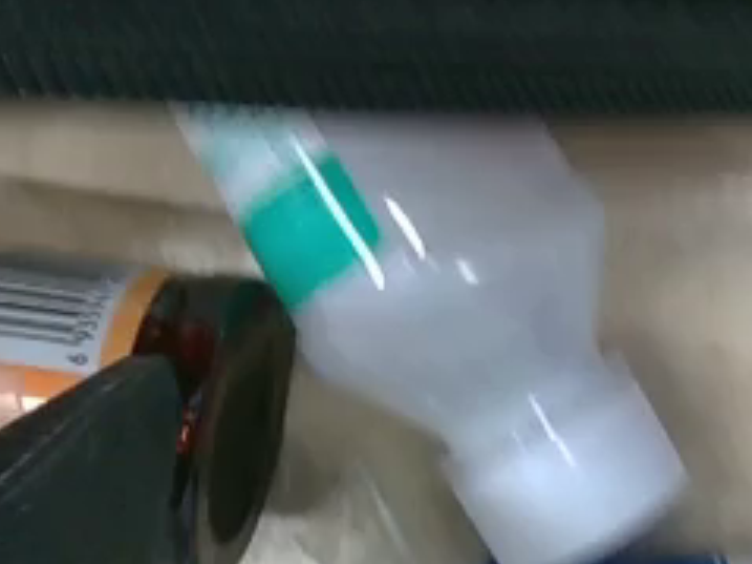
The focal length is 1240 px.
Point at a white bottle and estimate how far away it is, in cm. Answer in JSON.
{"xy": [429, 247], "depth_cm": 15.0}
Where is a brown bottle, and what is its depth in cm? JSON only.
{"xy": [45, 322], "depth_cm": 15.4}
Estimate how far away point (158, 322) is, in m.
0.155
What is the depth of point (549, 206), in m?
0.149
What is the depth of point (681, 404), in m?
0.189
